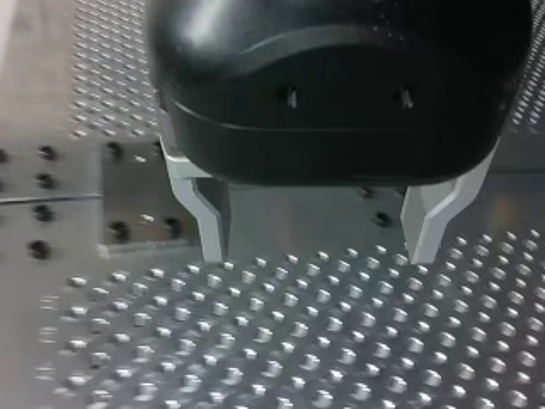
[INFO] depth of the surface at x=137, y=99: 41.8 cm.
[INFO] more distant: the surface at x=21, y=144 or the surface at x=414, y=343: The surface at x=21, y=144.
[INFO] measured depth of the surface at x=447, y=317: 29.0 cm.
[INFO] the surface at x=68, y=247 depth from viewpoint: 29.2 cm.
